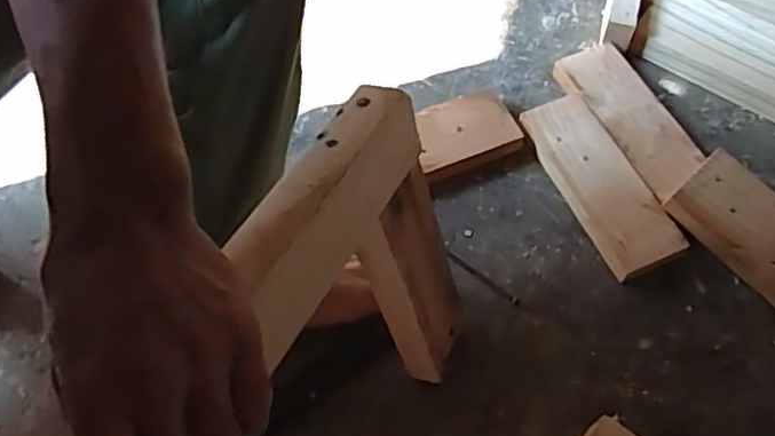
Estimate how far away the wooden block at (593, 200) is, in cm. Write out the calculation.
Edges: (545, 103), (654, 266)
Actual size: about 19.2 cm
Size in pixels = sqrt((654 - 545)^2 + (266 - 103)^2) = 196 px
Focal length: about 650 px
Distance = focal length * actual size / size in pixels = 650 * 19.2 / 196 = 63.7 cm
